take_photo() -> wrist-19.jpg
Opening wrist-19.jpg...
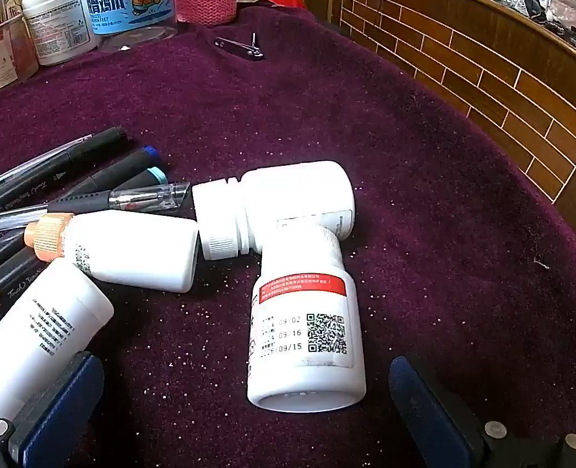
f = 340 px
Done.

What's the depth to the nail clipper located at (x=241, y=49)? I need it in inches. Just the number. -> 10.9
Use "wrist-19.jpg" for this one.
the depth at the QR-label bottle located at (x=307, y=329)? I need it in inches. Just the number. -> 3.4
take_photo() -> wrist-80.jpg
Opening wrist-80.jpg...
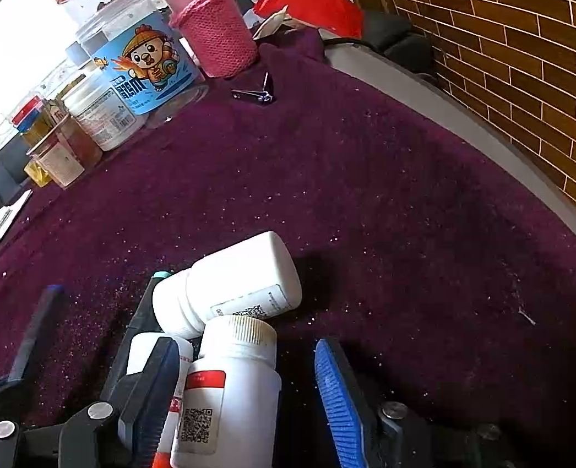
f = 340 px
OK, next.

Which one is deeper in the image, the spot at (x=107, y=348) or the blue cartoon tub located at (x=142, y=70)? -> blue cartoon tub located at (x=142, y=70)
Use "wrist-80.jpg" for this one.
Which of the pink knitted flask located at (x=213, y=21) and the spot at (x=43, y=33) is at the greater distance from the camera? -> spot at (x=43, y=33)
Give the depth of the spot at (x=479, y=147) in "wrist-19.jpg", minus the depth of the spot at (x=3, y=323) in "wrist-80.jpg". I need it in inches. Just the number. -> -4.3
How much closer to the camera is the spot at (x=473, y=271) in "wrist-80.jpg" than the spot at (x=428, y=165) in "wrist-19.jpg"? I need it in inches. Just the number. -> 2.4
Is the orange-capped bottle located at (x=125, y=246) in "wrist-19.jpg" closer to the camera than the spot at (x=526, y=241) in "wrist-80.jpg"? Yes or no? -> No
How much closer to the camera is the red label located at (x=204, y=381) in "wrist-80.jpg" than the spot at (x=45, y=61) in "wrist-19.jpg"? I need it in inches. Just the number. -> 7.4
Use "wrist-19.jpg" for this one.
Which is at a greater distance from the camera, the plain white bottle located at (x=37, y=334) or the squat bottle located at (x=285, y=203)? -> squat bottle
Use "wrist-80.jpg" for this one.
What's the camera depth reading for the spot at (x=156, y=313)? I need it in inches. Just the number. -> 5.4
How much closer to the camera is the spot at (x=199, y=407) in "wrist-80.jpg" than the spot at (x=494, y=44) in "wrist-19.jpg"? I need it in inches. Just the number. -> 18.2
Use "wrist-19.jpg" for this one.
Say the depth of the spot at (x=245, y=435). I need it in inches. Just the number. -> 3.7
